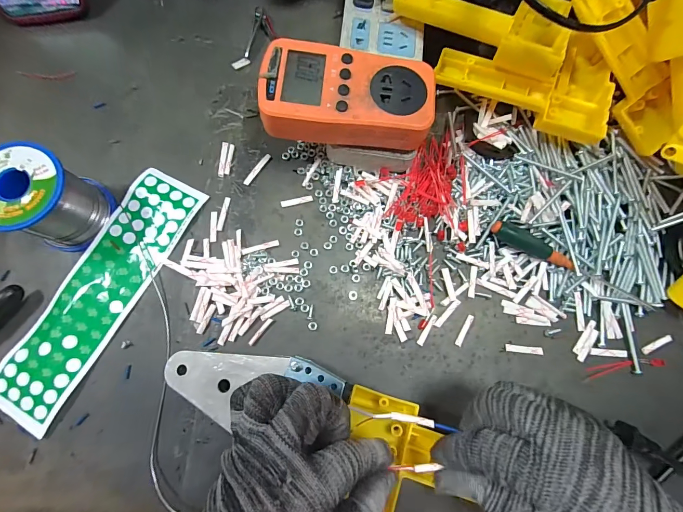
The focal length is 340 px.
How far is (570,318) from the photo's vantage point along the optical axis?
0.285m

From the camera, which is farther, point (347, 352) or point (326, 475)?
point (347, 352)

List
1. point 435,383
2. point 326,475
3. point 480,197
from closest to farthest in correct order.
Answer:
point 326,475, point 435,383, point 480,197

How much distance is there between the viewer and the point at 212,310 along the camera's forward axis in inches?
10.97

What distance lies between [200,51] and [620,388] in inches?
19.21

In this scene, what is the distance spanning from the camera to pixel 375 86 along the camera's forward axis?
25.0cm

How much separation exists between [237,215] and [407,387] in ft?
0.672

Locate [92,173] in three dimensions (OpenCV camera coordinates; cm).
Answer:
(-22.0, -7.3, 30.0)

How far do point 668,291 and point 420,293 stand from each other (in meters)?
0.212

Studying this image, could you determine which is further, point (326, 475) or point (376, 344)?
point (376, 344)

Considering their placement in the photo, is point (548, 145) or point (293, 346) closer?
point (293, 346)

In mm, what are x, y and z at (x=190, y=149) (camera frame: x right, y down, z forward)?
(-141, -100, 316)

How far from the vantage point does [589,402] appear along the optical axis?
273mm

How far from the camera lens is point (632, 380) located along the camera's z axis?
0.278 metres

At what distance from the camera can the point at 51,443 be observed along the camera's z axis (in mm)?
257

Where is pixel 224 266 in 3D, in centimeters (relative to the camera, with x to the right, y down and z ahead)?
(-9.8, 0.9, 28.4)

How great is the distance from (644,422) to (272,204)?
0.352 meters

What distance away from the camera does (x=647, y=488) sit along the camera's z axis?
16.0 cm

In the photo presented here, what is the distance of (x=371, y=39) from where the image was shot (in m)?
0.304

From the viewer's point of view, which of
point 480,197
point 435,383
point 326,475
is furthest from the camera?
point 480,197

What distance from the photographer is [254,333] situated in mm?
275

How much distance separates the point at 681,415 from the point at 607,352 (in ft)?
0.235

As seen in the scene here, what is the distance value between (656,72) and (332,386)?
37.0 cm
